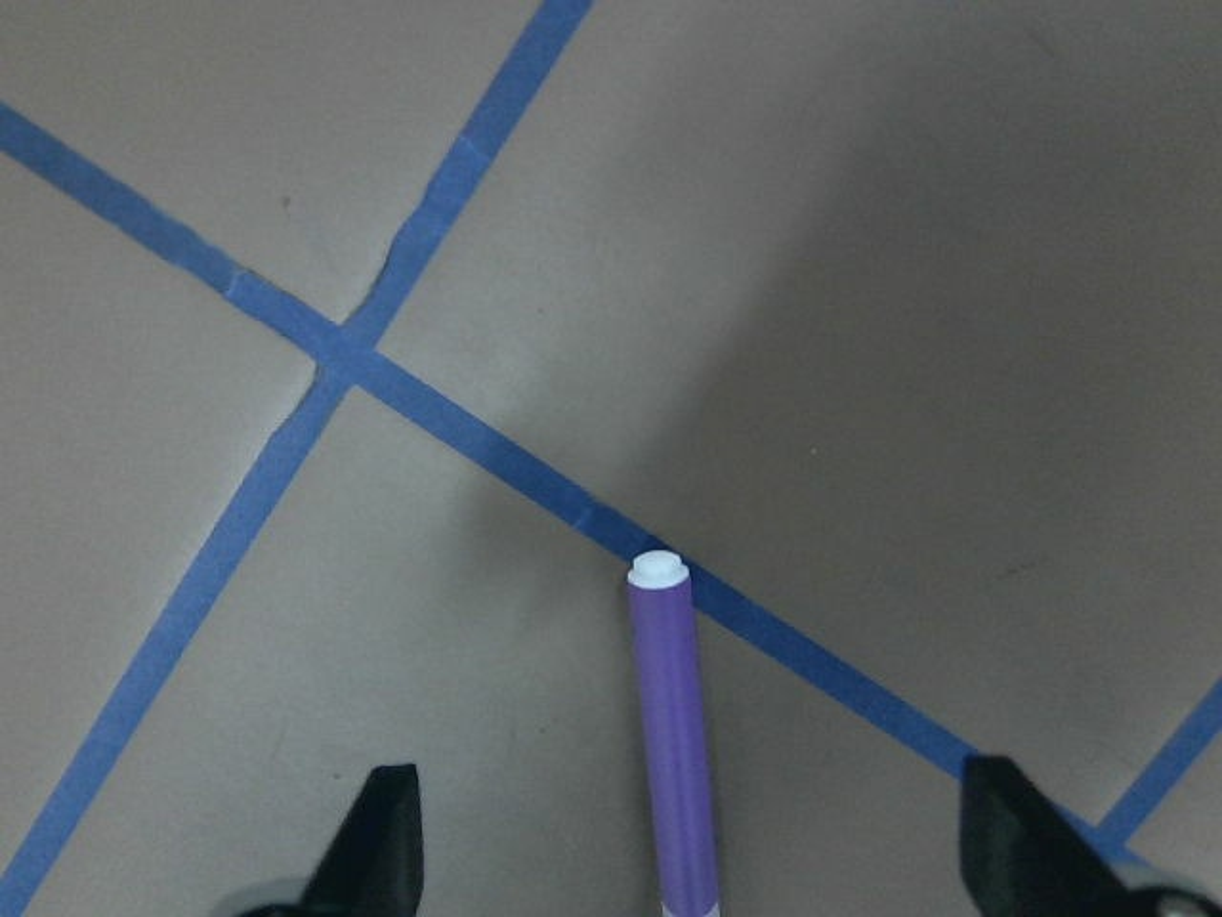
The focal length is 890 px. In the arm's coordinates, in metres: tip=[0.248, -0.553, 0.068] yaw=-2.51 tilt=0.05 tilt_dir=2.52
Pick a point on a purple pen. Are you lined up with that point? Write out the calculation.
Purple pen: pixel (659, 583)
Going straight down, the gripper lands at: (664, 654)
Gap right in the image ≈ -0.001 m
Gap up in the image ≈ 0.019 m
Image right, in the arm's axes = (cos(yaw), sin(yaw)) = (cos(-2.51), sin(-2.51)) = (-0.807, -0.590)
Image up, in the arm's axes = (-sin(yaw), cos(yaw)) = (0.590, -0.807)
Move = gap right × image right + gap up × image up = -0.001 × (-0.807, -0.590) + 0.019 × (0.590, -0.807) = (0.012, -0.015) m
Goal = tip + move = (0.248, -0.553) + (0.012, -0.015) = (0.260, -0.568) m
Length of the move = √(0.012² + (-0.015)²) = 0.019 m
Lined up (within 0.02 m)? 0.019 < 0.02, so yes
